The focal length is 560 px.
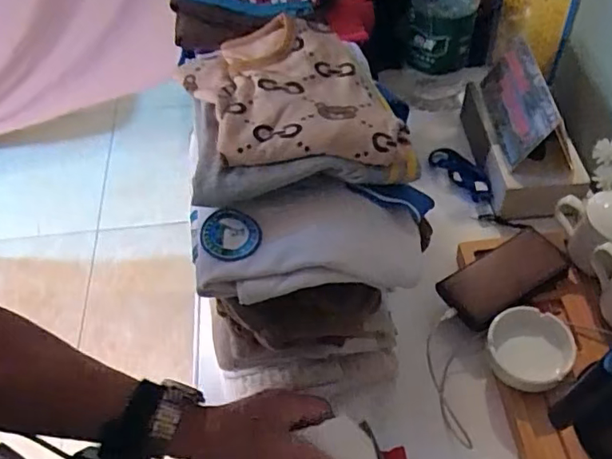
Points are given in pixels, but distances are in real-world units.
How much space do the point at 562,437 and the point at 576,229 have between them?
11.42 inches

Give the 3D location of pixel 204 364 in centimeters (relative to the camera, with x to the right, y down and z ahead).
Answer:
(-13.1, 17.5, 72.4)

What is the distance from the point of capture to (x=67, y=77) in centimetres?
134.5

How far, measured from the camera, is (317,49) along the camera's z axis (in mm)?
583

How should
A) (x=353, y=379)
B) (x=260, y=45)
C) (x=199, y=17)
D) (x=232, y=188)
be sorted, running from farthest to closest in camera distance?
(x=199, y=17)
(x=353, y=379)
(x=260, y=45)
(x=232, y=188)

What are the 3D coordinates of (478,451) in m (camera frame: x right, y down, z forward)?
(0.195, 0.252, 0.605)

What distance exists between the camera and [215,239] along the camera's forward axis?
1.592 feet

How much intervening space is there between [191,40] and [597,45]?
670mm

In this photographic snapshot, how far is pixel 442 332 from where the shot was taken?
2.228ft

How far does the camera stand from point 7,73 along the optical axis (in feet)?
4.390

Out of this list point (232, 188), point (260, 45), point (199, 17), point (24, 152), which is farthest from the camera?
point (24, 152)

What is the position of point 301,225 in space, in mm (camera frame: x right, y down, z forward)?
(-3, -3, 509)

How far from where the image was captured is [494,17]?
972mm

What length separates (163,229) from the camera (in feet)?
5.941

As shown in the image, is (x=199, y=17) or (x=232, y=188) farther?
(x=199, y=17)

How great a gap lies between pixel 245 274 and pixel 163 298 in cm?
125.6

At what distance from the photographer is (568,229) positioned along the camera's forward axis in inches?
29.29

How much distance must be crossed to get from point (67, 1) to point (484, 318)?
108.9 centimetres

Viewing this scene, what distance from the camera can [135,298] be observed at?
166.3 cm

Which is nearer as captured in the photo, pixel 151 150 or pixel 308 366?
pixel 308 366

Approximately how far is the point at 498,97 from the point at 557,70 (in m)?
0.247

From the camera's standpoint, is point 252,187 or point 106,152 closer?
point 252,187

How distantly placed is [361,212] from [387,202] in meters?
0.028
